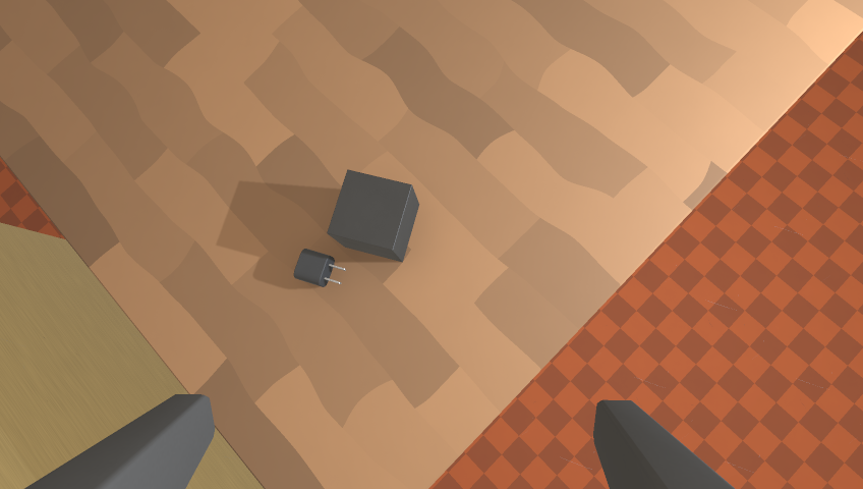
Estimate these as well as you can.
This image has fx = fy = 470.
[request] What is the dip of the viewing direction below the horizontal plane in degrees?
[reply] 77
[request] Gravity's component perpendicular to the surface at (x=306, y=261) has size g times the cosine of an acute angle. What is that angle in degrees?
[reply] 1
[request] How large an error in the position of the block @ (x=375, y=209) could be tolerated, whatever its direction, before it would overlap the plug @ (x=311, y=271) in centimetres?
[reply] 1.4
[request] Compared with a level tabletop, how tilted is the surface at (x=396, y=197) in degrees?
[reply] 0
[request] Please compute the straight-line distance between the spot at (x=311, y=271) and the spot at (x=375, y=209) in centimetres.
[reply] 8.4
